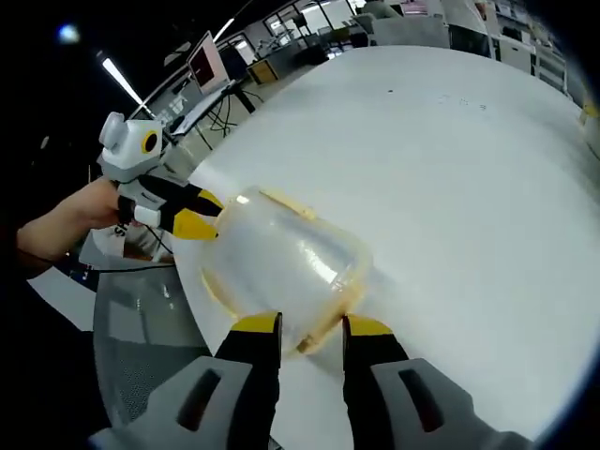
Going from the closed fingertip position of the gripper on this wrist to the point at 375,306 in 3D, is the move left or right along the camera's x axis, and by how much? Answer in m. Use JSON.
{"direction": "right", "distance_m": 0.054}

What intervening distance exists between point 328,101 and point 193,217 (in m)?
0.422

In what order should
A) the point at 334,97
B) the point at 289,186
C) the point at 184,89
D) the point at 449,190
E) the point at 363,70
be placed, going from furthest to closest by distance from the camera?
the point at 184,89
the point at 363,70
the point at 334,97
the point at 289,186
the point at 449,190

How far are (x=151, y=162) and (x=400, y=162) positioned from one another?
1.078ft

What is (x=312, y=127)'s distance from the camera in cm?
37.7

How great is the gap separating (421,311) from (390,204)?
0.124 metres

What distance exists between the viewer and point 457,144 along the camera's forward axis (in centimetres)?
20.8

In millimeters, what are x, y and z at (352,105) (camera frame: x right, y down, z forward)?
(97, -267, 367)

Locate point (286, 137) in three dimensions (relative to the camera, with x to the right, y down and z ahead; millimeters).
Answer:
(-46, -199, 403)

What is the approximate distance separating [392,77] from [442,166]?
14.49 inches

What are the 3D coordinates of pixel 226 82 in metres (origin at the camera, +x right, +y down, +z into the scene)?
(-0.289, -0.523, 0.525)

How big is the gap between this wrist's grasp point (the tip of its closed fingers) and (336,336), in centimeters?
6.9

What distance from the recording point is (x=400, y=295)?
0.165 m

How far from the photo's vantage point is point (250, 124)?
570mm

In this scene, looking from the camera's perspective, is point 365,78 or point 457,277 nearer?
point 457,277

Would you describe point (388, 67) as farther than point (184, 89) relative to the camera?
No

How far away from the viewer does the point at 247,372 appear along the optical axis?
52mm

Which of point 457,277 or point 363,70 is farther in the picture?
point 363,70

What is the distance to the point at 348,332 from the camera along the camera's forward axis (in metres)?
0.087

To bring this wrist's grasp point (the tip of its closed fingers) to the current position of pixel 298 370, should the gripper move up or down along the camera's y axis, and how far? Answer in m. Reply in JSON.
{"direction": "down", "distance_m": 0.092}

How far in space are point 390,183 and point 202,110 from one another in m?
0.649

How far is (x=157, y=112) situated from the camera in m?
3.595

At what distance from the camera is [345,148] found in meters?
0.299

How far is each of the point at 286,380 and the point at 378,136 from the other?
0.358 m

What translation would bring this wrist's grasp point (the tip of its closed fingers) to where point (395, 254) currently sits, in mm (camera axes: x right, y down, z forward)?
(78, -28, 60)

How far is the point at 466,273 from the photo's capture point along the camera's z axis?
0.142m

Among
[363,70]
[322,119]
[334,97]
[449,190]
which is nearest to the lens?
[449,190]
